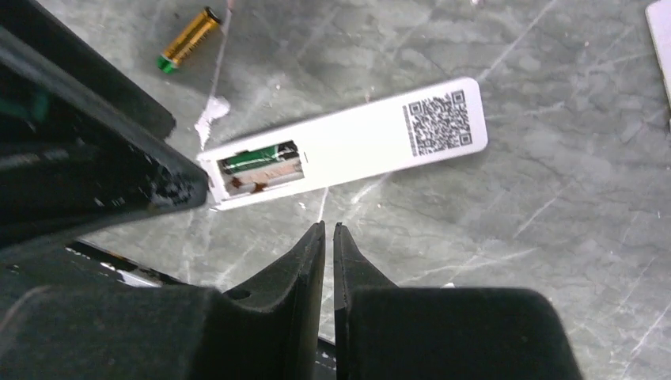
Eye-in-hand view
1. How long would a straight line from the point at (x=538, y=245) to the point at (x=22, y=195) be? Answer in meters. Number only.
0.22
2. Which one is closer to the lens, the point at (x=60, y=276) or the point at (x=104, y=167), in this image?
point at (x=104, y=167)
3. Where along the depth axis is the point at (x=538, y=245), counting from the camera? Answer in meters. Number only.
0.19
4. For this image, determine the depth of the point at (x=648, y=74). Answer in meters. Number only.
0.16
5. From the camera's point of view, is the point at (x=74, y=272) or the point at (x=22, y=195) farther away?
point at (x=74, y=272)
